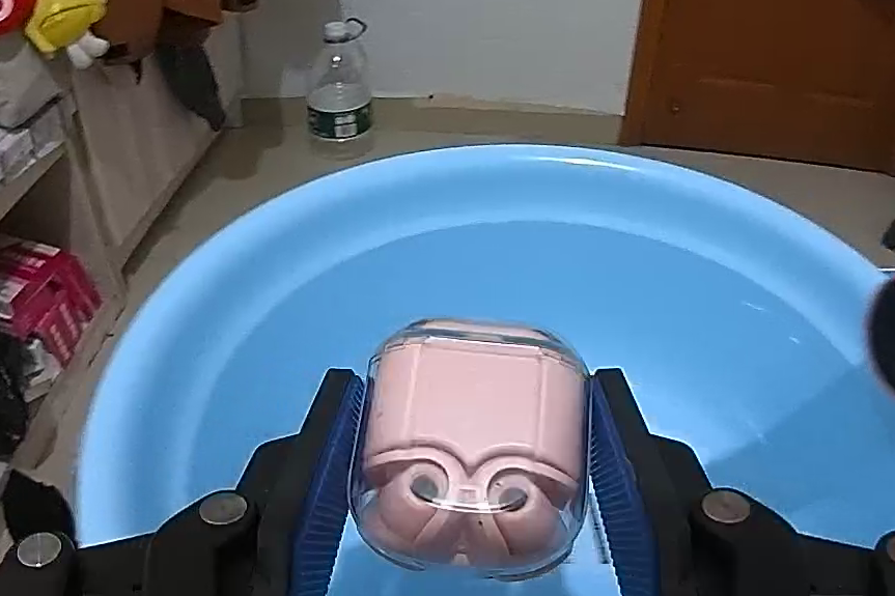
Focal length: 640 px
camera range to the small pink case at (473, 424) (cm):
10.0
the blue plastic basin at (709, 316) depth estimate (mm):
245
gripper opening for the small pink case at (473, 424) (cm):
3.8
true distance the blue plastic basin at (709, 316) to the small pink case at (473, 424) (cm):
17.4
